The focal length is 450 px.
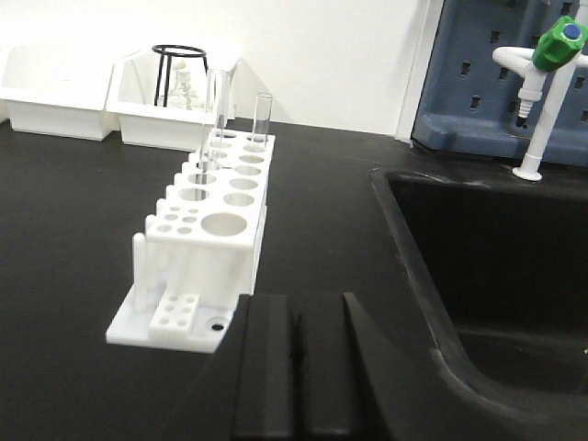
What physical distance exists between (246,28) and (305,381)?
808 millimetres

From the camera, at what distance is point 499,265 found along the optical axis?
762 mm

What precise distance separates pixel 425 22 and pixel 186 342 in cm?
69.4

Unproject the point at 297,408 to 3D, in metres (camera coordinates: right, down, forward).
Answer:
(0.001, 0.034, 0.078)

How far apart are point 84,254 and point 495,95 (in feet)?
2.400

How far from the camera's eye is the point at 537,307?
796mm

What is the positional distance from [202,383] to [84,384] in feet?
0.847

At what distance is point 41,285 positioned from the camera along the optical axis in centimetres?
37.7

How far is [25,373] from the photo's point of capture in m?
0.298

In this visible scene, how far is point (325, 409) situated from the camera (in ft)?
0.260

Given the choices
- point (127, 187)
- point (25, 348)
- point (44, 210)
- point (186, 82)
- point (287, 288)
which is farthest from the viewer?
point (186, 82)

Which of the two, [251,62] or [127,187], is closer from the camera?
[127,187]

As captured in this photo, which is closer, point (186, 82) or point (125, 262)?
point (125, 262)

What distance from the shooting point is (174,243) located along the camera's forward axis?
0.969 ft

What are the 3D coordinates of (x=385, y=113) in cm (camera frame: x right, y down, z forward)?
(17.6, -17.8, 87.4)

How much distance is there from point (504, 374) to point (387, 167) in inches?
15.14

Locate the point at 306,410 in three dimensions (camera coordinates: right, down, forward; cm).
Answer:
(0.2, 3.5, 7.9)

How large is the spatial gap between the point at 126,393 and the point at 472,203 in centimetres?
58.5

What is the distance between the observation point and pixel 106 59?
820 mm

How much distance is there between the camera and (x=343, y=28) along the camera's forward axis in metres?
0.809

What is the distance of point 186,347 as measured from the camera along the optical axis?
33.2 cm

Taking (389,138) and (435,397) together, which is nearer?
(435,397)

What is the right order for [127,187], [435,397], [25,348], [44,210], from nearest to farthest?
1. [435,397]
2. [25,348]
3. [44,210]
4. [127,187]
